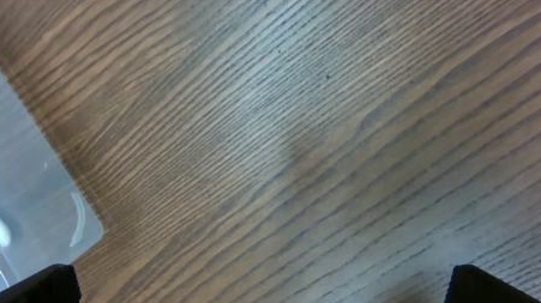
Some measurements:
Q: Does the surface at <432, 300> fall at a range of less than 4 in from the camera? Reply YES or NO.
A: NO
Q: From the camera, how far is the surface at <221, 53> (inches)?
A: 9.3 in
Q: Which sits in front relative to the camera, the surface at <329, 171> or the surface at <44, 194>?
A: the surface at <329, 171>
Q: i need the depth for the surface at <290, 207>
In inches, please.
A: 9.6 in
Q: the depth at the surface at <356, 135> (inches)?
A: 9.0 in
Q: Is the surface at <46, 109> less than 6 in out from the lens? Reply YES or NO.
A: NO
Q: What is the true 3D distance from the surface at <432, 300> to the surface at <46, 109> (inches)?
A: 11.1 in
